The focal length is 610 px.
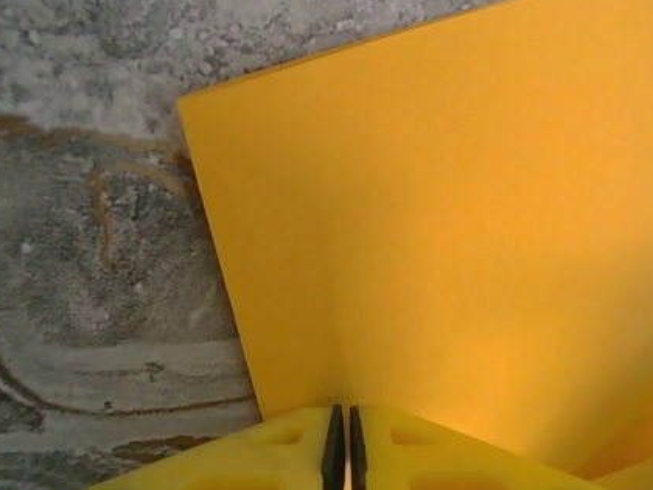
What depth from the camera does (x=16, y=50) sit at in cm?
6.1

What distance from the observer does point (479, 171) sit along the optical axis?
0.094 m

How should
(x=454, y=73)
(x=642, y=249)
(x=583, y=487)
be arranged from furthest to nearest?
1. (x=642, y=249)
2. (x=454, y=73)
3. (x=583, y=487)

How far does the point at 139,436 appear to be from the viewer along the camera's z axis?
0.080 m

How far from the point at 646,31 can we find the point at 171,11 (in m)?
0.083

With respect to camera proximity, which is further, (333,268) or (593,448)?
(593,448)

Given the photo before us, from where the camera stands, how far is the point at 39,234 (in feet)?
0.221

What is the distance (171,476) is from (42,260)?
2.8 cm

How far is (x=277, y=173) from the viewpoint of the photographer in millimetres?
78

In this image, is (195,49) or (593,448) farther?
(593,448)

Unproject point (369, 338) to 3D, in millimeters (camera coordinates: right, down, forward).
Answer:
(6, 14, 93)

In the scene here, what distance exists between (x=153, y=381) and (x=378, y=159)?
0.042m

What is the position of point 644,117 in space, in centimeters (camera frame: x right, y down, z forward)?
(5.9, -2.4, 11.0)

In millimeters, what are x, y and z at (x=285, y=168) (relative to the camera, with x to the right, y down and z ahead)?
(-5, -10, 78)

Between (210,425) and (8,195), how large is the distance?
40 mm

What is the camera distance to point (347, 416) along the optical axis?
0.095 meters

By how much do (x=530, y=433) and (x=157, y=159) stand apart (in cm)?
9.0

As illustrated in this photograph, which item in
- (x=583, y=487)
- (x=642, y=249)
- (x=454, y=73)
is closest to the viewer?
(x=583, y=487)

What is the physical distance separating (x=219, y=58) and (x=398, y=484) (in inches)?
2.06

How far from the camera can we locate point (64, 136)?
6.6cm

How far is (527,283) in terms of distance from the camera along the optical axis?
107 millimetres

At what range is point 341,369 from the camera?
0.304 feet

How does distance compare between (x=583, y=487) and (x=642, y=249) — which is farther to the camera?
(x=642, y=249)
